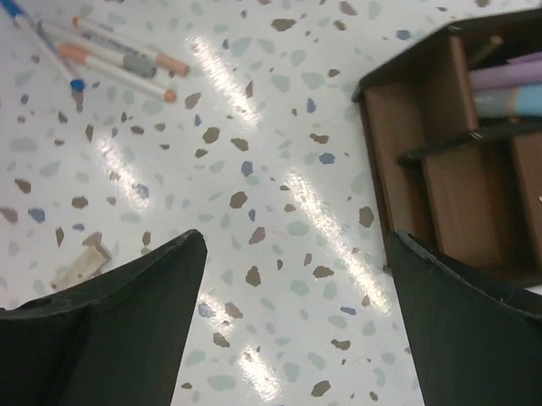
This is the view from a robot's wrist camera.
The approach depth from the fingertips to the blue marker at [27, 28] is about 273 mm.
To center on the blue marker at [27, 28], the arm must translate left.
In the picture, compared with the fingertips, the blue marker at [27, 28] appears higher.
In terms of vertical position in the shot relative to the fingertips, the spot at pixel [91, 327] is further down.
